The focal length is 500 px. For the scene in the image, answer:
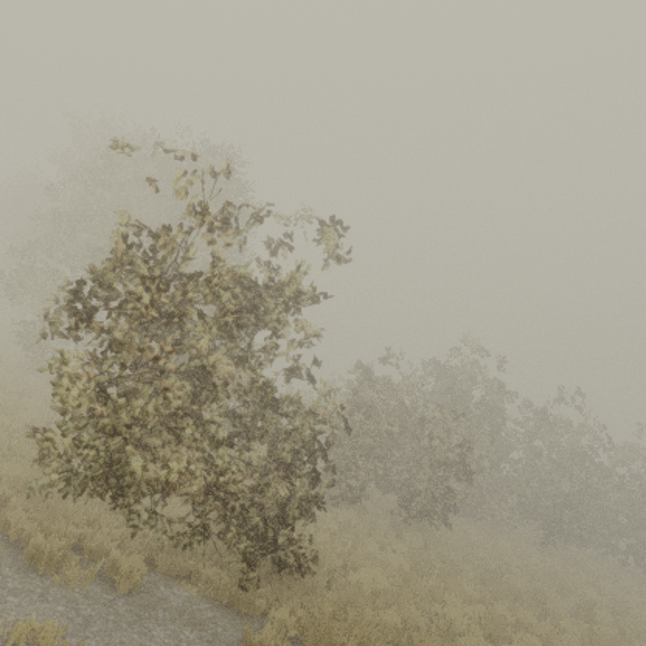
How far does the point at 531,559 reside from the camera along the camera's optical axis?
2015 cm

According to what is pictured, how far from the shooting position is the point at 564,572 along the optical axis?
20.2 meters

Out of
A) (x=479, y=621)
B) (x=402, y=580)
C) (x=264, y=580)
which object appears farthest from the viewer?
(x=402, y=580)

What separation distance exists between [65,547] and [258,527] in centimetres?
290

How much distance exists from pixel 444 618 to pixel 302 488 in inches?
191

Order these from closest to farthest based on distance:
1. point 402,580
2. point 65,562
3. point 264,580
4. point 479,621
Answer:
point 65,562 → point 264,580 → point 479,621 → point 402,580

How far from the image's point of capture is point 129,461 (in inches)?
253

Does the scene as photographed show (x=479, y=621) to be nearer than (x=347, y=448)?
Yes

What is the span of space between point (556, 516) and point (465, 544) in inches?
318

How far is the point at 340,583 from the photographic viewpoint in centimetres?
1084

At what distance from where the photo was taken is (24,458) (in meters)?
10.7

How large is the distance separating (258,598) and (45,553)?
3559mm

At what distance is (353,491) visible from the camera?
16803mm

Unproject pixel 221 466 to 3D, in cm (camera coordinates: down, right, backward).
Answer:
(220, -162, -812)

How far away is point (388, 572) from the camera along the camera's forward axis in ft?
41.5

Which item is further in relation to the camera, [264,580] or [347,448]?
[347,448]

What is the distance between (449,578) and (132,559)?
9000 mm

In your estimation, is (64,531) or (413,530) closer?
(64,531)

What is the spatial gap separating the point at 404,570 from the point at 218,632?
237 inches

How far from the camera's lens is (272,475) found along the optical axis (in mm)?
8947

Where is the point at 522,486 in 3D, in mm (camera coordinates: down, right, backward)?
(7068, 8785, -23578)

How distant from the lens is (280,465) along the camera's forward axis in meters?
9.64

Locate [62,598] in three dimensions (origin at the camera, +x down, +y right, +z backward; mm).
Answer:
(3510, -3385, -6839)
